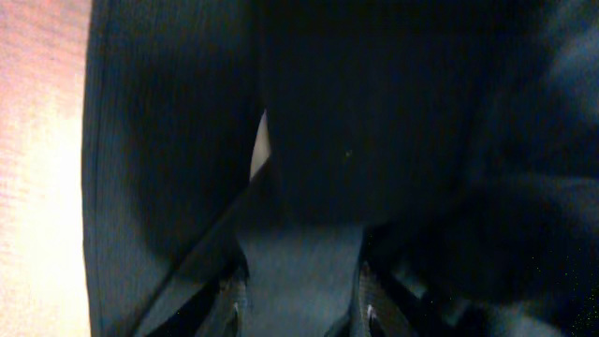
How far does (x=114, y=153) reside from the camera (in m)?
0.08

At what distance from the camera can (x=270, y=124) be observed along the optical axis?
0.271 ft

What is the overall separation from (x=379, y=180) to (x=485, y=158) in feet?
0.12

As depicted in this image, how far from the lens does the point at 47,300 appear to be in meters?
0.09

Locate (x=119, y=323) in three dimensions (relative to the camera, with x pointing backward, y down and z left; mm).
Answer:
(-98, 51, 60)

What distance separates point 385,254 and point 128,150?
8.4 centimetres

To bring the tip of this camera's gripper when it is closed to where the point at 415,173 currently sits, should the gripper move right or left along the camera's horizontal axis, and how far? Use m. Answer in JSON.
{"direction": "right", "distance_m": 0.036}

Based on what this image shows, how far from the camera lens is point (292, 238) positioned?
96 millimetres

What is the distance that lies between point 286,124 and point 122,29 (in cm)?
4.4

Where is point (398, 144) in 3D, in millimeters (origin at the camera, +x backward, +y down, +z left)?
(-90, -7, -28)

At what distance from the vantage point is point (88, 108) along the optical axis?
0.234ft

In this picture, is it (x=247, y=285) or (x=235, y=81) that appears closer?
(x=235, y=81)

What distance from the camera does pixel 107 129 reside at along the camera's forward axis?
74 mm

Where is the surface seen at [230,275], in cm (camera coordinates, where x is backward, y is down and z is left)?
(-8.1, 2.9, 1.9)

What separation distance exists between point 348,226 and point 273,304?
0.04 metres

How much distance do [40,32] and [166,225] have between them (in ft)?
0.18

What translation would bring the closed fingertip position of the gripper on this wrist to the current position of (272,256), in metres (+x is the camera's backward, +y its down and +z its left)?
(-0.002, -0.006, 0.008)

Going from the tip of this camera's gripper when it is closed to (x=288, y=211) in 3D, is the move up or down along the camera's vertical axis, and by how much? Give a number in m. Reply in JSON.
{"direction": "up", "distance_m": 0.021}

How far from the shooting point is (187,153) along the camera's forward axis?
8.2 cm

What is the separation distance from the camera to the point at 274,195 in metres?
0.09

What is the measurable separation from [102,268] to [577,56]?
0.15 meters

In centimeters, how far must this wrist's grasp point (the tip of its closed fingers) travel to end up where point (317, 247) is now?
1.1

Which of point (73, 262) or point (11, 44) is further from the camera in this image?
point (73, 262)

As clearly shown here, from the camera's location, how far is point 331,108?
8.3 cm

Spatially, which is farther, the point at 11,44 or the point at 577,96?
the point at 577,96
